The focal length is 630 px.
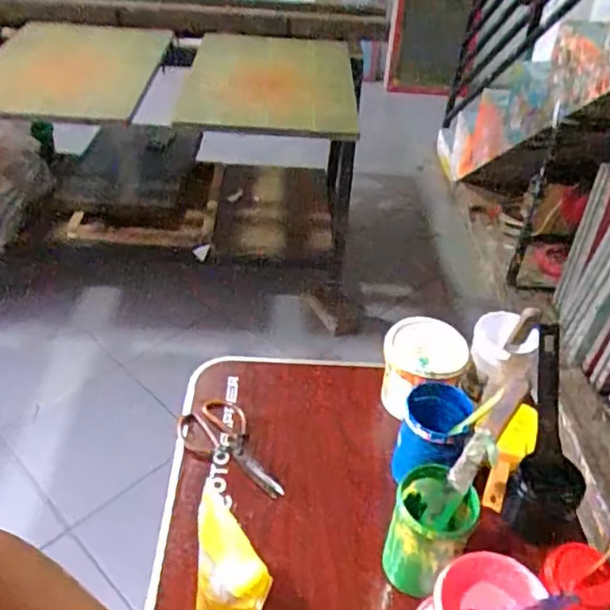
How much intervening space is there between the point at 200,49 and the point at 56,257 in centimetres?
90.4

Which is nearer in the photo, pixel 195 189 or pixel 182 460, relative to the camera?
pixel 182 460

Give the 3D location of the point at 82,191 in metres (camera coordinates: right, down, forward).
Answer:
(-0.798, -0.405, 2.229)

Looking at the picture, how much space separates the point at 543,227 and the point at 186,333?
1.418 m

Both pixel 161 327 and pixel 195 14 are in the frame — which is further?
pixel 161 327

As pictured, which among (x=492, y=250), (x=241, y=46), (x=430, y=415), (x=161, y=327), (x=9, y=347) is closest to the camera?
(x=430, y=415)

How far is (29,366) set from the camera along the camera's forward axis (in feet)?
6.660

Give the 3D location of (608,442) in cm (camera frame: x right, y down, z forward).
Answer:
(82.6, 37.4, 171.9)

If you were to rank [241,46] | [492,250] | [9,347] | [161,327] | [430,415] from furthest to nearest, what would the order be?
[492,250], [161,327], [9,347], [241,46], [430,415]

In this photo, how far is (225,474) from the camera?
3.022 ft

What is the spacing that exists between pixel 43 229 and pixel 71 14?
0.733 metres

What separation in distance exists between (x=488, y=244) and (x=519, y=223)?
0.590ft

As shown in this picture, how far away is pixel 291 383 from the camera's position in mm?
1072

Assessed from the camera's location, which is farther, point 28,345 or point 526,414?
point 28,345

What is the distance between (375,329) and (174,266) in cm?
74.2

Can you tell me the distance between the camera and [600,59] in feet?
5.468

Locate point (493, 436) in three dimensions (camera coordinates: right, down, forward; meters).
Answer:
(0.222, 0.155, 0.745)

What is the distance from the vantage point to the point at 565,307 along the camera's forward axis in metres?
2.139

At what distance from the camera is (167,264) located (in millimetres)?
2196

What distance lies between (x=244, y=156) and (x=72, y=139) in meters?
0.672

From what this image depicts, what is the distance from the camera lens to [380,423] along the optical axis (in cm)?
105.4

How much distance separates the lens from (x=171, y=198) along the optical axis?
7.444ft

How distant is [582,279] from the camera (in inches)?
80.63
